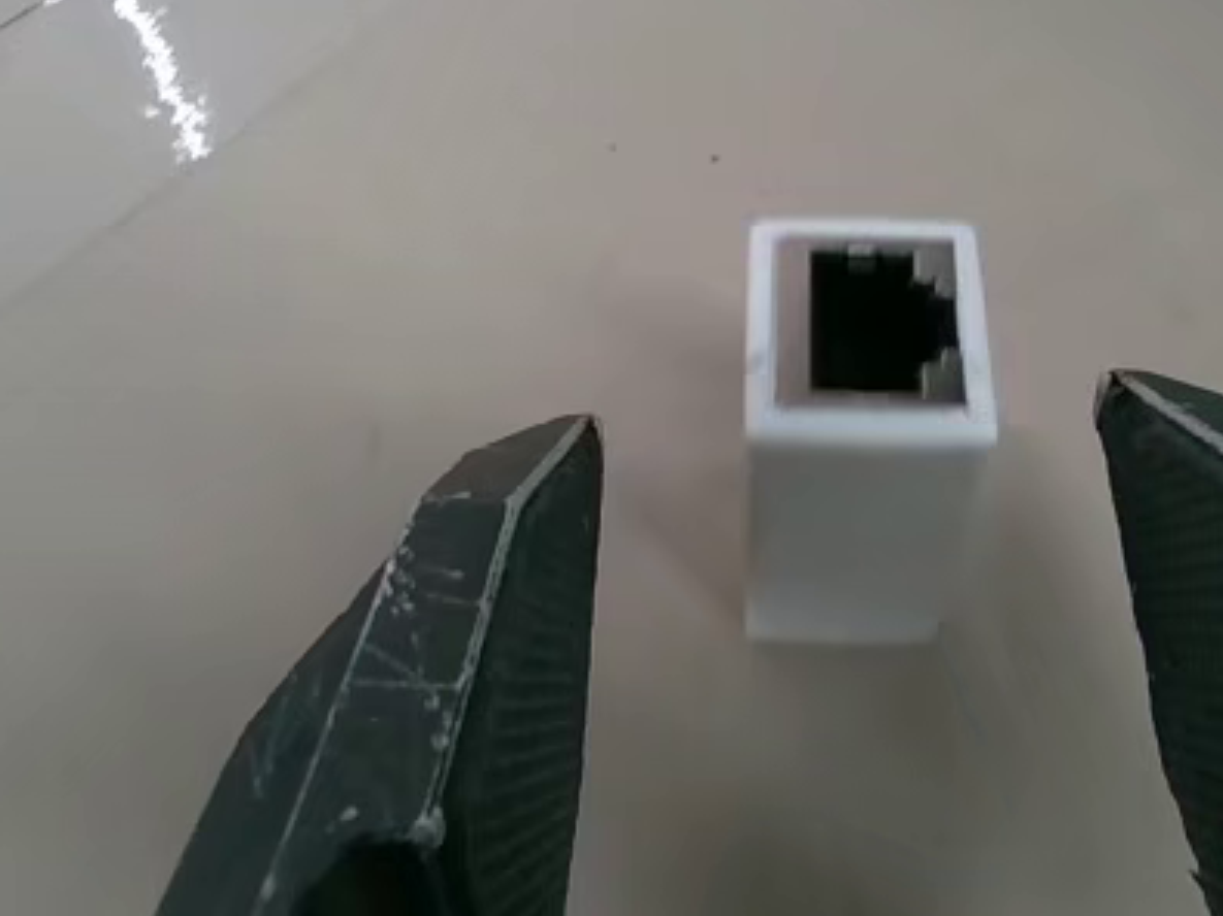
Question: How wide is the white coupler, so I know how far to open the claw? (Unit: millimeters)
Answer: roughly 16 millimeters

